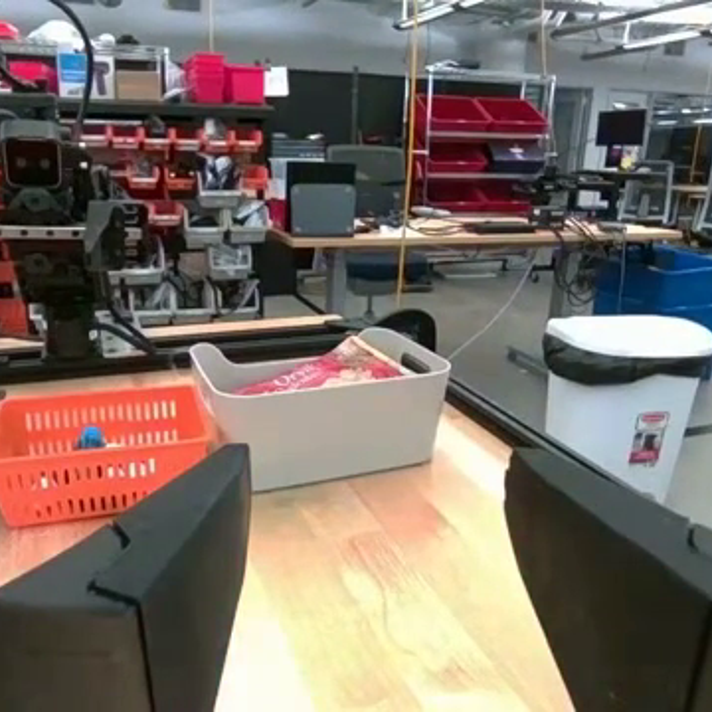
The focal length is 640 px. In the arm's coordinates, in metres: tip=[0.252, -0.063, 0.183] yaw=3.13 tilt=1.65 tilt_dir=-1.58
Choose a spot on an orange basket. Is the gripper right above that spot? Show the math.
Orange basket: at (58, 483)
Where the gripper would land: below the image
Gap right in the image ≈ -0.176 m
Gap up in the image ≈ 0.275 m
Image right, in the arm's axes = (cos(yaw), sin(yaw)) = (cos(3.13), sin(3.13)) = (-1.000, 0.012)
Image up, in the arm's axes = (-sin(yaw), cos(yaw)) = (-0.012, -1.000)
Move = gap right · image right + gap up · image up = -0.176 · (-1.000, 0.012) + 0.275 · (-0.012, -1.000) = (0.173, -0.277) m
Goal = tip + move = (0.252, -0.063) + (0.173, -0.277) = (0.425, -0.340) m
Distance to move = √(0.173² + (-0.277)²) = 0.327 m
Lined up (within 0.02 m)? 0.327 ≥ 0.02, so no
